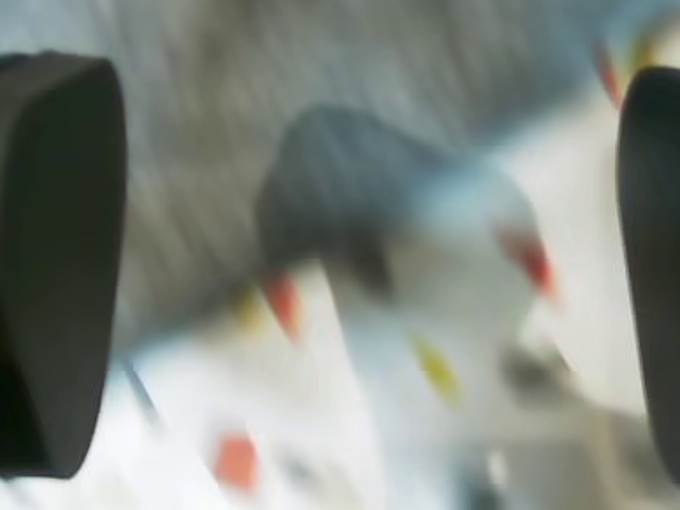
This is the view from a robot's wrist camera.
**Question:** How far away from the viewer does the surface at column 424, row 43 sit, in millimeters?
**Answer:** 134 mm or so.

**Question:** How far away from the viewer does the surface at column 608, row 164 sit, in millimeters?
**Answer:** 125 mm or so.

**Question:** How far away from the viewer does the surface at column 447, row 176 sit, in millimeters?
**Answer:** 137 mm or so.

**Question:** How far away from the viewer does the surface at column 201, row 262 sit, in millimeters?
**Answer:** 163 mm or so.

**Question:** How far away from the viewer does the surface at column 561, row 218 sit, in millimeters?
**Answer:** 129 mm or so.

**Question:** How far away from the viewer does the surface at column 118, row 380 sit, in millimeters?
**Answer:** 180 mm or so.

